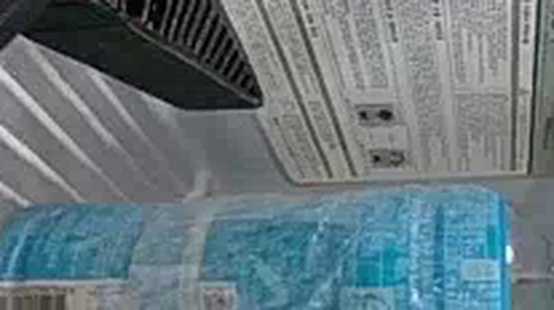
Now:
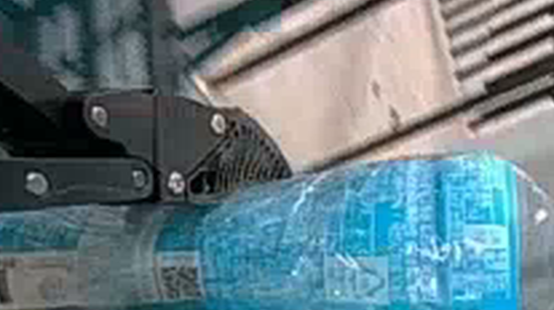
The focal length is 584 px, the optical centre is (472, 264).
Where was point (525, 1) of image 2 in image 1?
out of view
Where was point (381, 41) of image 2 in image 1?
out of view
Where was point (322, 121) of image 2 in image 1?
out of view
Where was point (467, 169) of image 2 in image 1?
moved
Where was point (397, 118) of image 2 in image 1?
out of view
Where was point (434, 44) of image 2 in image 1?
out of view
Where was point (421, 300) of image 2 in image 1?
moved
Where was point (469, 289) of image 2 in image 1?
moved
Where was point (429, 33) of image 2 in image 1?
out of view
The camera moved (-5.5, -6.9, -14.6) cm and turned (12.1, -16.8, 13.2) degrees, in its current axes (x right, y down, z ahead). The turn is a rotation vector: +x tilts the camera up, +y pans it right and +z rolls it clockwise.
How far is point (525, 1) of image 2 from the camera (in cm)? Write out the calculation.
Same point in image 1: out of view, so can't triangulate
Depth ≈ 363.2 cm
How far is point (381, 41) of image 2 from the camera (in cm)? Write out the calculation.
Same point in image 1: out of view, so can't triangulate
Depth ≈ 223.1 cm
